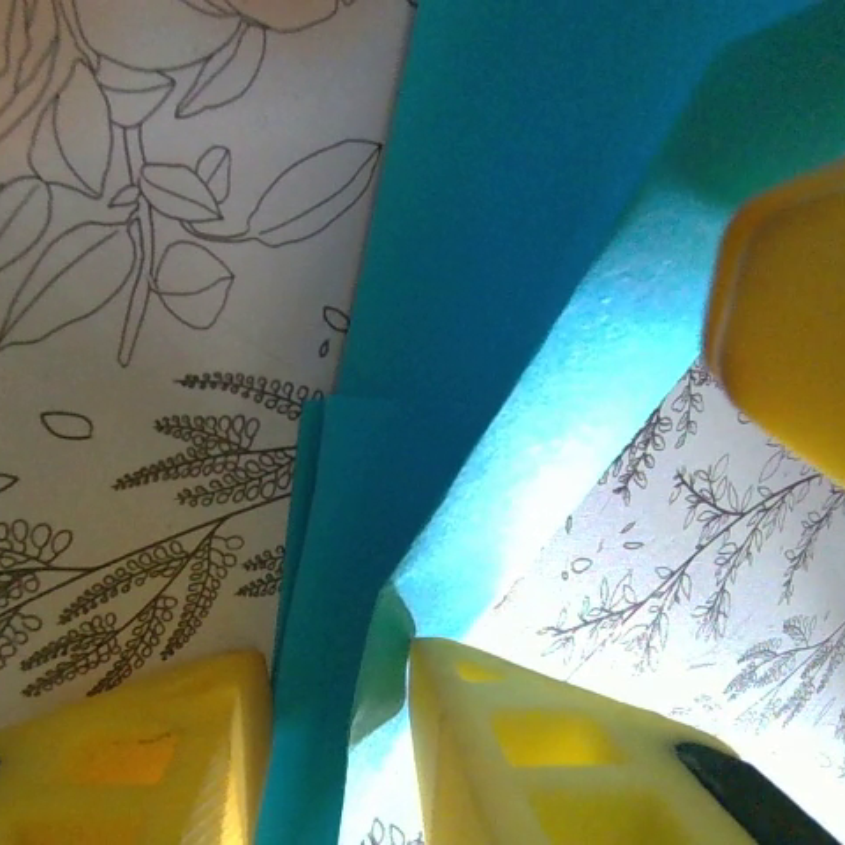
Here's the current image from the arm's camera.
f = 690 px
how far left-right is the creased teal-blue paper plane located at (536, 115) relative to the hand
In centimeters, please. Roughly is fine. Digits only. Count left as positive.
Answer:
-2
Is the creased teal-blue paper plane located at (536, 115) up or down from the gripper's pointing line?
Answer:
up
